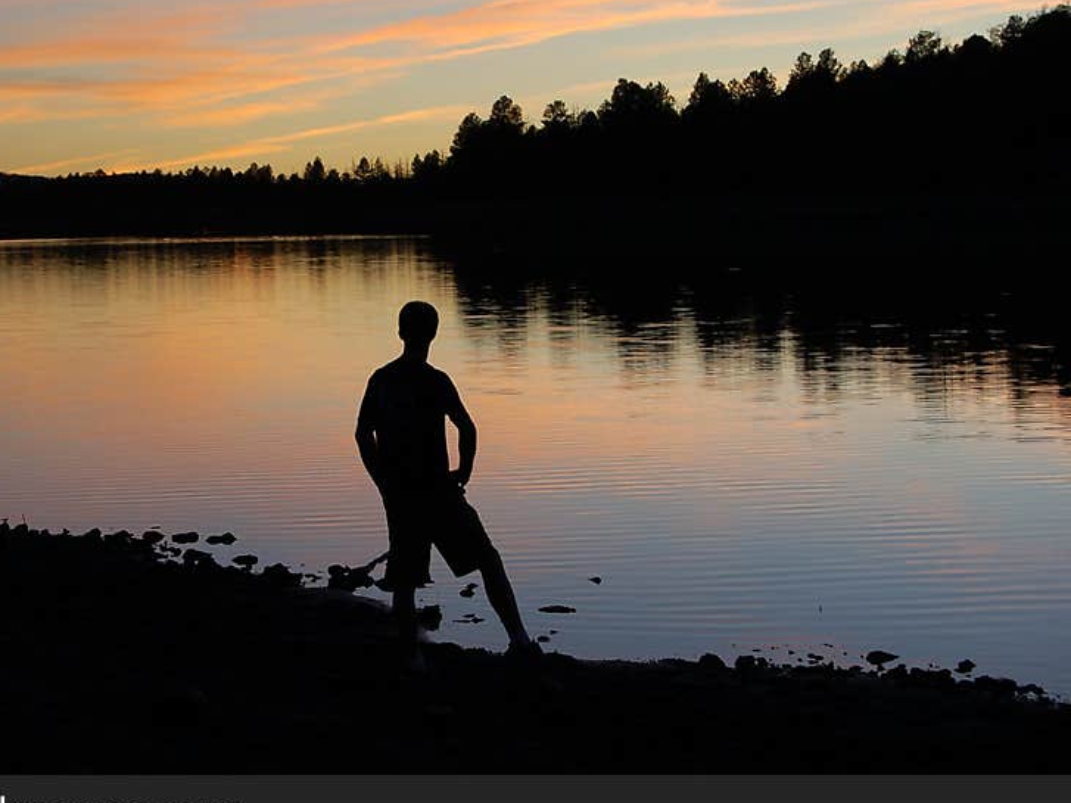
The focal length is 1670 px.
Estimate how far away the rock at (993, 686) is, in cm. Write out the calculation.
Edge pixels: (966, 683), (1019, 690)
True size ≈ 40.1 cm
Size in pixels = √((1019 - 966)² + (690 - 683)²) = 53 px
Depth = focal length · true size / size in pixels = 1670 · 40.1 / 53 = 1263.5 cm
